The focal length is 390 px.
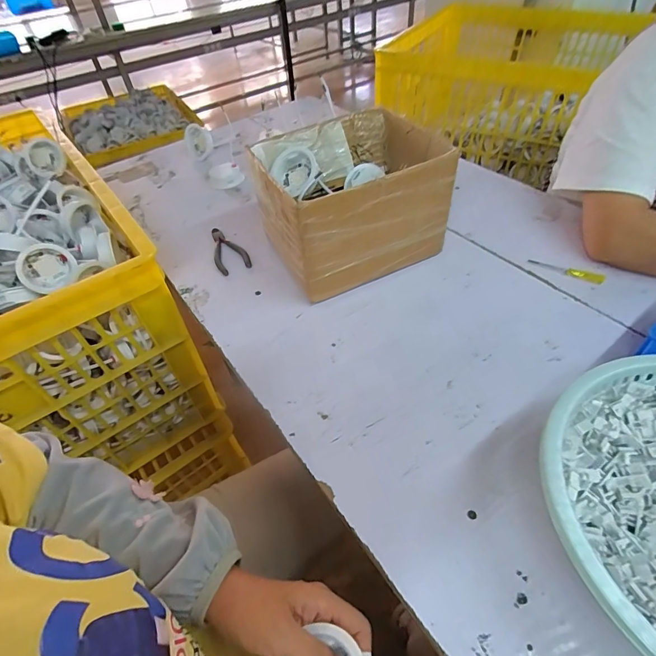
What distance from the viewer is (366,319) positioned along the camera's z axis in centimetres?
52.2

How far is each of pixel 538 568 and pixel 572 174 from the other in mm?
538

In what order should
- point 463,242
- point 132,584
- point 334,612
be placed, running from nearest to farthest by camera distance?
point 132,584 → point 334,612 → point 463,242

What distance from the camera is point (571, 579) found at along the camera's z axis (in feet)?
1.033

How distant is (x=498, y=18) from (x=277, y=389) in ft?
5.666

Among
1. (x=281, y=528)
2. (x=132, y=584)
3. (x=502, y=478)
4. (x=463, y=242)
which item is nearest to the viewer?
(x=132, y=584)

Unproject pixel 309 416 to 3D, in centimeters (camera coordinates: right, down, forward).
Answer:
(-2.0, 9.8, 43.2)

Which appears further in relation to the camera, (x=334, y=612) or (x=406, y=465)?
(x=406, y=465)

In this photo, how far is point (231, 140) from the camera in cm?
97.6

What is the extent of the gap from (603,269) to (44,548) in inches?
26.35

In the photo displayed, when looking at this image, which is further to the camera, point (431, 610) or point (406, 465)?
point (406, 465)

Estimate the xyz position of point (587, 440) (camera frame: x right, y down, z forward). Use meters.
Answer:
(0.212, 0.092, 0.319)

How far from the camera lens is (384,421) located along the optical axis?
0.418 meters

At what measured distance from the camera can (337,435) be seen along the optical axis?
41.2 centimetres

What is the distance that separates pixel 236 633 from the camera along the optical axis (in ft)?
0.915

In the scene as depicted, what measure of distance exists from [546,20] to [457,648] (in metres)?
1.894

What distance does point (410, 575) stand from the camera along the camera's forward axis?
1.064 ft

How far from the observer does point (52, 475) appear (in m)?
0.315

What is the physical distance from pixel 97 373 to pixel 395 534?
1.736 feet

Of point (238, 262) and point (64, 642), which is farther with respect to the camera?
point (238, 262)

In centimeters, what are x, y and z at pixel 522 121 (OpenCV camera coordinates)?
(55.1, -58.4, 110.6)

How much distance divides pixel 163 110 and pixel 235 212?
2246 millimetres

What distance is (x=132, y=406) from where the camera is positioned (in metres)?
0.724
